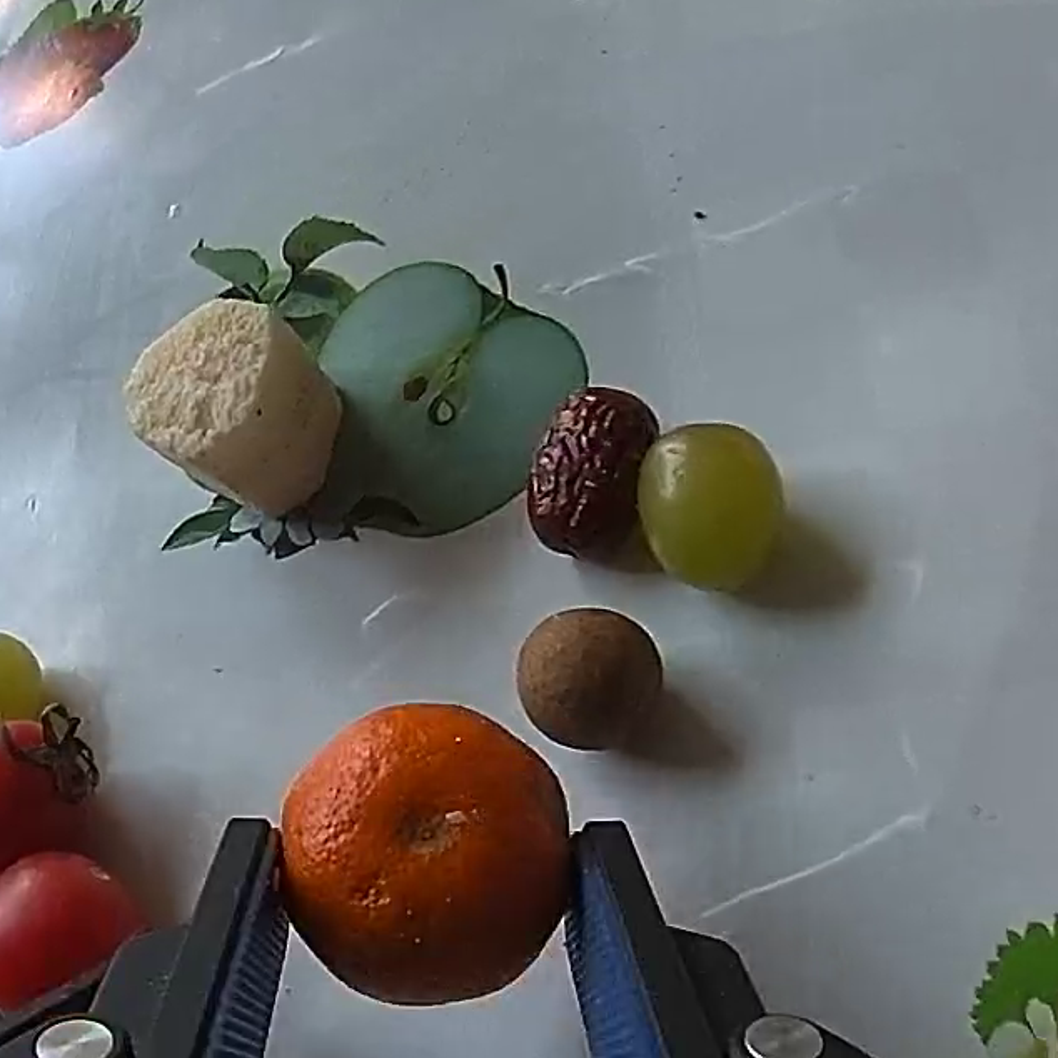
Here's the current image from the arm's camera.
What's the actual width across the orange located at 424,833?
Looks like 0.032 m.
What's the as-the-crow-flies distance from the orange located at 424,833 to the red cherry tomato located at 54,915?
It comes to 0.079 m.
